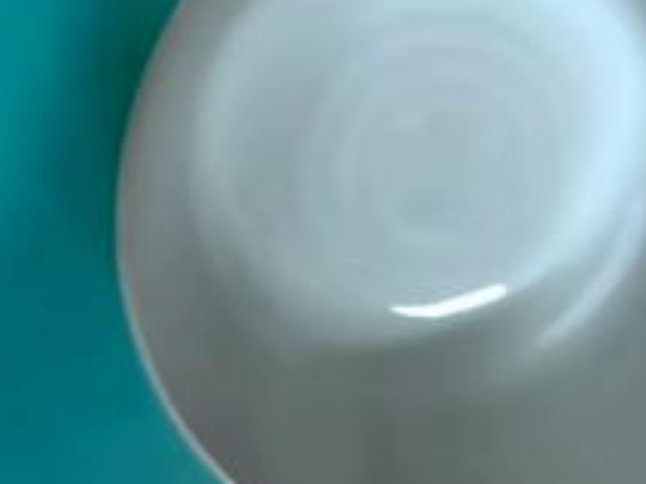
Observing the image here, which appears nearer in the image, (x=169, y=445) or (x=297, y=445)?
(x=297, y=445)

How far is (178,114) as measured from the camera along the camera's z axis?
5.93 inches

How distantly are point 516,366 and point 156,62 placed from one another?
10.2cm

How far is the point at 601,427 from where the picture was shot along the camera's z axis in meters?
0.18

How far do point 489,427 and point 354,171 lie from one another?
2.17 inches

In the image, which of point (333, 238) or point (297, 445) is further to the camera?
point (333, 238)

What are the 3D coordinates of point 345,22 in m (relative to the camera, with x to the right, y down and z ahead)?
(0.004, -0.040, 0.180)

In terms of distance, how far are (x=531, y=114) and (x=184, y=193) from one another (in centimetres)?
7.1

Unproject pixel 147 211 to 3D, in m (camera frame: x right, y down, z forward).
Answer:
(-0.026, -0.004, 0.144)

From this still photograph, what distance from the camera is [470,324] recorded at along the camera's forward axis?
7.93 inches

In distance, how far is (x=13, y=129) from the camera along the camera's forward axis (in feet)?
0.59

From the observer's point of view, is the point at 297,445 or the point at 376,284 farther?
the point at 376,284

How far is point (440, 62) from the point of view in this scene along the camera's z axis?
186 millimetres

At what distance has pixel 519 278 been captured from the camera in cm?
20.1

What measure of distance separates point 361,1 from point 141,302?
0.235 feet

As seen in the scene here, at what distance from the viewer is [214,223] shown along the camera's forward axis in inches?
6.93

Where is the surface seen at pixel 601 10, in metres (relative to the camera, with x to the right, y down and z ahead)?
(0.051, -0.043, 0.184)

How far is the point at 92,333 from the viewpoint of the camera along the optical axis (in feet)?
0.64

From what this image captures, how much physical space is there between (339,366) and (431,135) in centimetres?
4.8

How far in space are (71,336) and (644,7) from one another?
124 millimetres

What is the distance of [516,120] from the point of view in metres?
0.19
